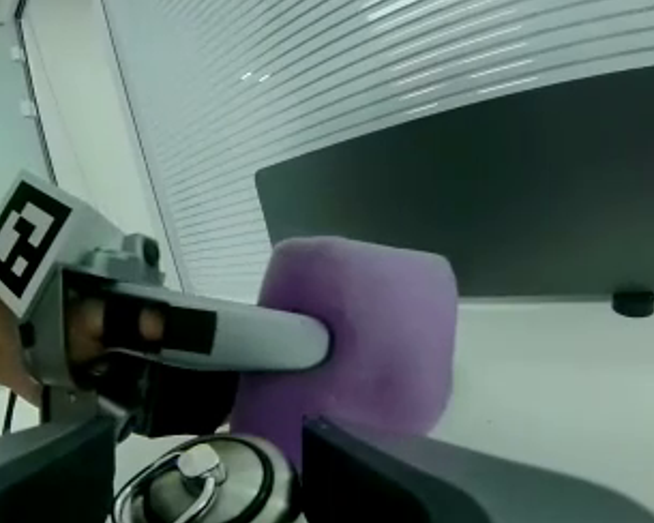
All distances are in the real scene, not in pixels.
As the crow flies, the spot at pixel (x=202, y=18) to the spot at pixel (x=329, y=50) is 30 cm.
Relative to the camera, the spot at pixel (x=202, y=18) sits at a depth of 53 cm.
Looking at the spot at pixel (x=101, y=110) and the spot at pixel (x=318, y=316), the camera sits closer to the spot at pixel (x=318, y=316).
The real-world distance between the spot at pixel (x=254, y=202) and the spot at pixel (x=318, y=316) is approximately 50 cm.
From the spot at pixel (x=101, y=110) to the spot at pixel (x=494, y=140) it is 197 cm.
